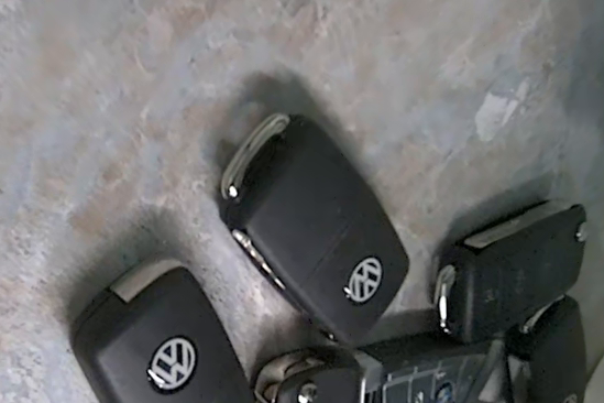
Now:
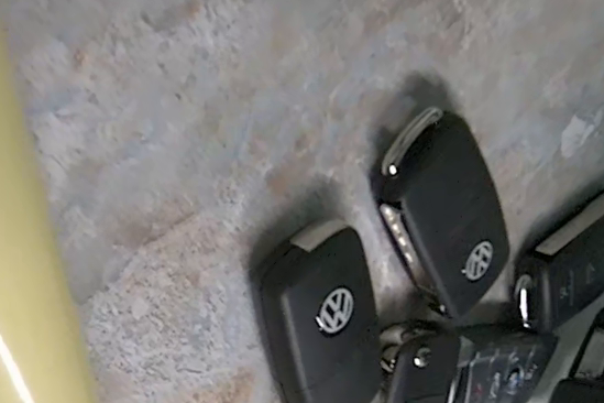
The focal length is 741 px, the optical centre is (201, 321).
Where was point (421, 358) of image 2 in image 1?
[307, 396]
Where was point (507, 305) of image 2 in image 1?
[429, 313]
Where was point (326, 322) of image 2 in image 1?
[162, 377]
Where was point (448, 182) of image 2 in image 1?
[304, 200]
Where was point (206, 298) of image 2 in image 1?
[15, 363]
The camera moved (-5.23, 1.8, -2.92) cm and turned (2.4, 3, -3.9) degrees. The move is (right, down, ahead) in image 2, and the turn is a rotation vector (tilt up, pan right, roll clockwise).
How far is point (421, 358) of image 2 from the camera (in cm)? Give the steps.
In image 1: (307, 396)
Lens distortion: small
Without the rotation = (307, 396) rotated by (-2.4, -3, 3.9) degrees = (262, 433)
Parallax in x = 262 − 421 = -159 px
Pixels from centre = 262 − 201 = 61 px
Depth = (focal length × move right − pixels from centre × move ahead) / parallax = (741 × (-5.23) − 61 × (-2.92)) / (-159) = (-3875.43 − (-178.12)) / (-159) = -3697.31 / (-159) = 23.3 cm
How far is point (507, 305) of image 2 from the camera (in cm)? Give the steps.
In image 1: (429, 313)
Lens distortion: small
Without the rotation = (429, 313) rotated by (-2.4, -3, 3.9) degrees = (386, 358)
Parallax in x = 386 − 507 = -121 px
Pixels from centre = 386 − 201 = 185 px
Depth = (focal length × move right − pixels from centre × move ahead) / parallax = (741 × (-5.23) − 185 × (-2.92)) / (-121) = (-3875.43 − (-540.2)) / (-121) = -3335.23 / (-121) = 27.6 cm
